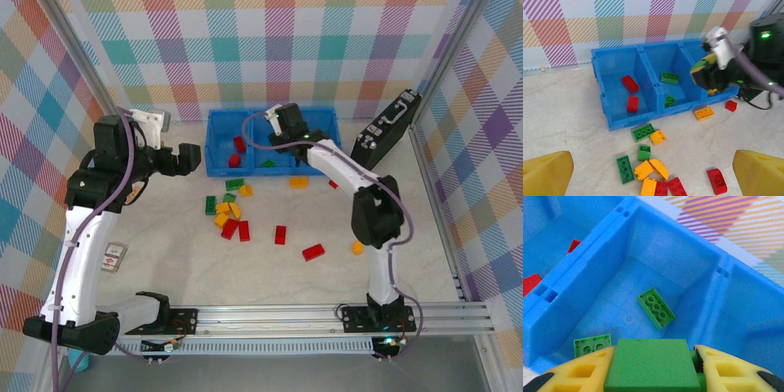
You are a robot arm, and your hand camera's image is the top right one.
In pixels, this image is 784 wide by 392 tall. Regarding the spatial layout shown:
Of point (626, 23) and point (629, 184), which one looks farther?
point (626, 23)

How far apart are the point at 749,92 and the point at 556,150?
64.6 cm

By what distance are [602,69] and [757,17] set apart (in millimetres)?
759

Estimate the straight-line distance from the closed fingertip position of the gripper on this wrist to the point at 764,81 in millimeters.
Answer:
263

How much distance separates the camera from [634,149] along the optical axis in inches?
18.03

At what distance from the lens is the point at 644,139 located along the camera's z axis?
477mm

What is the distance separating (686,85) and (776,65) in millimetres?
323

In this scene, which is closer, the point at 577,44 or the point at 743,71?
the point at 743,71

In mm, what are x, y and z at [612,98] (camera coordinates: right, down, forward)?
(-129, 1, 529)

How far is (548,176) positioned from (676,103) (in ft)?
1.668

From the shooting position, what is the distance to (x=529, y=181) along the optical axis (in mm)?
62

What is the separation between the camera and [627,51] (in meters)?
0.521

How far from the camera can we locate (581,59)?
595 millimetres

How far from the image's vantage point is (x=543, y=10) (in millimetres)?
424

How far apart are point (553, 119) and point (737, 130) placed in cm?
59.3

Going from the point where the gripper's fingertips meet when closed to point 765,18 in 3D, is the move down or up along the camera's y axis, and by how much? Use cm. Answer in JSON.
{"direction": "up", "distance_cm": 16.2}

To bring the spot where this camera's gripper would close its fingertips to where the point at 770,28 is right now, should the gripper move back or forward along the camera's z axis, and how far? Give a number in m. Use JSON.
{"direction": "forward", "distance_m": 0.132}

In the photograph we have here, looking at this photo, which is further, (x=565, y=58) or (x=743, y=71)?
(x=565, y=58)

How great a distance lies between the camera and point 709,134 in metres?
0.523

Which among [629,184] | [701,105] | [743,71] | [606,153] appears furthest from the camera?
[701,105]

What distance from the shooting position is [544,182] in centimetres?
7.0

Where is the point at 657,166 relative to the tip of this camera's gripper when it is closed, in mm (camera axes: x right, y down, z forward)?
(15, 141, 320)

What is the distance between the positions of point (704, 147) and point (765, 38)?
357mm

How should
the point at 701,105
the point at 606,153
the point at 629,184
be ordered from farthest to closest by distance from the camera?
1. the point at 701,105
2. the point at 606,153
3. the point at 629,184

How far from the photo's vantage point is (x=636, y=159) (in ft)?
1.455

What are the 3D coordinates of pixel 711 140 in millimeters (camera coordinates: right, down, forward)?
(193, 137, 513)

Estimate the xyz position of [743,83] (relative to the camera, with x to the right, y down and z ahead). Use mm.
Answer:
(177, -30, 306)
